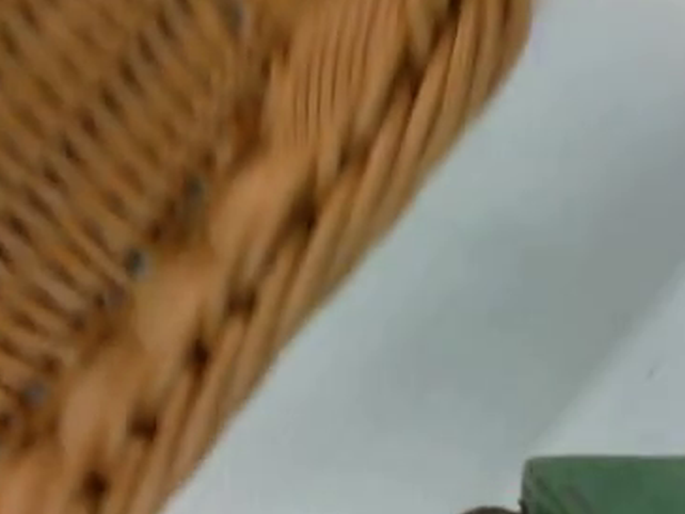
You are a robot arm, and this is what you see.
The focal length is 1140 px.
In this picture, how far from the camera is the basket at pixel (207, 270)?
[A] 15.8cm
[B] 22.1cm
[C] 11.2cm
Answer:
A
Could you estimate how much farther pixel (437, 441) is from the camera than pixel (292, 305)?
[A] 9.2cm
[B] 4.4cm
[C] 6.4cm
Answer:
C
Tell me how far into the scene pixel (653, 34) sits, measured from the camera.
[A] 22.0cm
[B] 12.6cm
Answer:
A
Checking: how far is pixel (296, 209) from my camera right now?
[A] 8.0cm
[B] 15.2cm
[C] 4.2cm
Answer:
B
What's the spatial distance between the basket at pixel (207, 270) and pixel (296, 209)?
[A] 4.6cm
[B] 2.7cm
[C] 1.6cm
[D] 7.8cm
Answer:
C
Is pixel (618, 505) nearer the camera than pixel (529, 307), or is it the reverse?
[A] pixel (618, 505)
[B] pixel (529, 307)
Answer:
A
